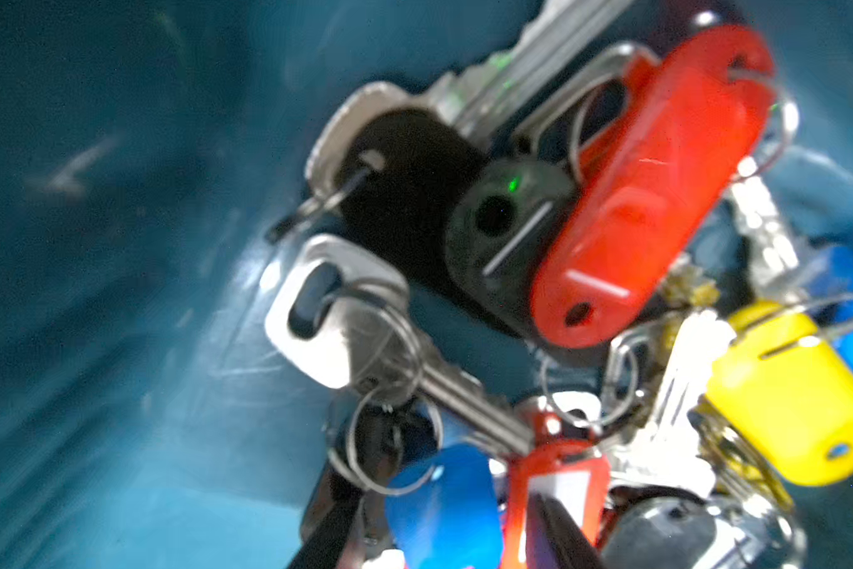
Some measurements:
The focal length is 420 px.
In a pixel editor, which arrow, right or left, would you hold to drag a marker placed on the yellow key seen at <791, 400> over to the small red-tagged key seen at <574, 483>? Left
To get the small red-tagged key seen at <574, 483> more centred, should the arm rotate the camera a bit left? No
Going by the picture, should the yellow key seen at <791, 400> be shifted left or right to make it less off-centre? Left
